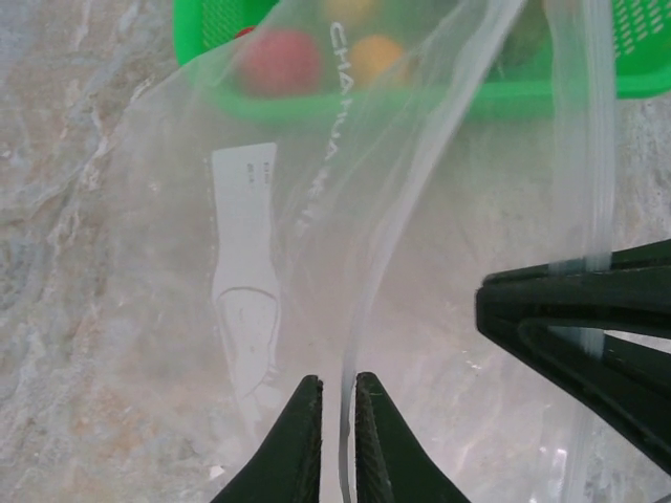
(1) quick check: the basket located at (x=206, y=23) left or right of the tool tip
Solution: left
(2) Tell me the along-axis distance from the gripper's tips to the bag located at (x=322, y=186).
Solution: 28 centimetres
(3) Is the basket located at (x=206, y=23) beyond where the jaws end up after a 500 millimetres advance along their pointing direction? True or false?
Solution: false
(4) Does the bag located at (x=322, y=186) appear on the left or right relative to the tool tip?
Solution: left
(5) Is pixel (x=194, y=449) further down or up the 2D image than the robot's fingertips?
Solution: down
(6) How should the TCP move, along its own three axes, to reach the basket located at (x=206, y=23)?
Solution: left 10 centimetres, up 9 centimetres and forward 27 centimetres
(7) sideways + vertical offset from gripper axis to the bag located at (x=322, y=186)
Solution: left 1 centimetre and down 4 centimetres
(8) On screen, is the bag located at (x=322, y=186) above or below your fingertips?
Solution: above
